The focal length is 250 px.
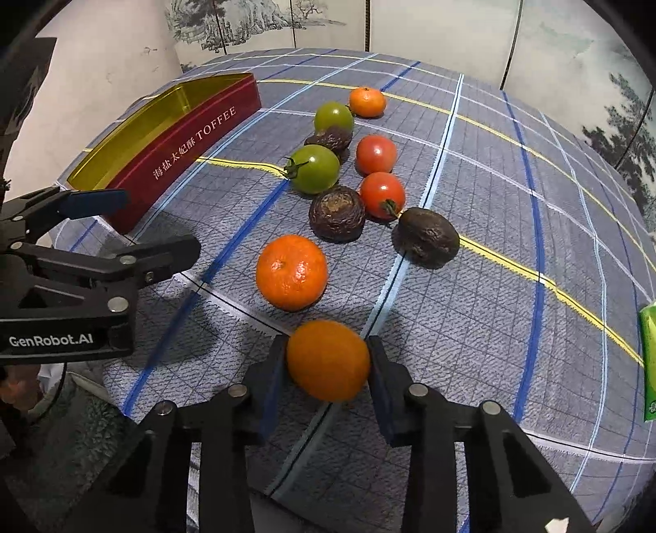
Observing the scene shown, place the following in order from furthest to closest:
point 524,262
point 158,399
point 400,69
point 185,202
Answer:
point 400,69 → point 185,202 → point 524,262 → point 158,399

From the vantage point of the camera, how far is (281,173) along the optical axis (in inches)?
7.41

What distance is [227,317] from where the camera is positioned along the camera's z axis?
13.6 cm

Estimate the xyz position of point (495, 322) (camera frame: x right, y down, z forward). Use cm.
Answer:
(10.3, 2.7, 12.7)

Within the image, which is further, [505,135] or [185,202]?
[505,135]

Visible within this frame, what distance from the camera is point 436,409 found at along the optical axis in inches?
2.57

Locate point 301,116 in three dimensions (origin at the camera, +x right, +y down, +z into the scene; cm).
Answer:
(-2.8, -18.0, 23.8)

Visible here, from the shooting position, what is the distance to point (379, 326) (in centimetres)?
13.1

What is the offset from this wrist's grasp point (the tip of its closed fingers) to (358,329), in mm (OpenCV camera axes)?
(16, -10, 2)

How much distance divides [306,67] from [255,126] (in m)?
0.255

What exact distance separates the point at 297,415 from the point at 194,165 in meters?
0.238

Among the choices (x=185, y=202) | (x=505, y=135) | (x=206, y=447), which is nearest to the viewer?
(x=206, y=447)

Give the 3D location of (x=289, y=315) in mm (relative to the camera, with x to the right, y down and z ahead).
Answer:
(-20, 20, 135)

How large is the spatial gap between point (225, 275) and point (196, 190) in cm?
9.9

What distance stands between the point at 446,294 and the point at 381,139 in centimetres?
12.1

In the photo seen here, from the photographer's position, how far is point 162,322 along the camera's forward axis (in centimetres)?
13.4

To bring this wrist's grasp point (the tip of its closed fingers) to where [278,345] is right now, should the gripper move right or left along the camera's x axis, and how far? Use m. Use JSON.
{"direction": "left", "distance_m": 0.022}

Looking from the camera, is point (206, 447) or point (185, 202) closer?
point (206, 447)

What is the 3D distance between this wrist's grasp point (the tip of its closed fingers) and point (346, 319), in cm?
1.8

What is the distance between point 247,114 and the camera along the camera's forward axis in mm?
245

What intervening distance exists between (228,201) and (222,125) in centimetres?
12.1

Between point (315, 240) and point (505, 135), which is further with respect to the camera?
point (505, 135)

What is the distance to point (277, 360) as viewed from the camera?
0.317 ft

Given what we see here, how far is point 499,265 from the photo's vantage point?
0.144 meters

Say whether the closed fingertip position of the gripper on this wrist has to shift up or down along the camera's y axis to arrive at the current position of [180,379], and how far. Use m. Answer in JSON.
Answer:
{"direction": "down", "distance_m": 0.021}

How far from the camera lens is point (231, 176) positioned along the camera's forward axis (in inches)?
7.57

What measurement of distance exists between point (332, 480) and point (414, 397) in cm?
6.6
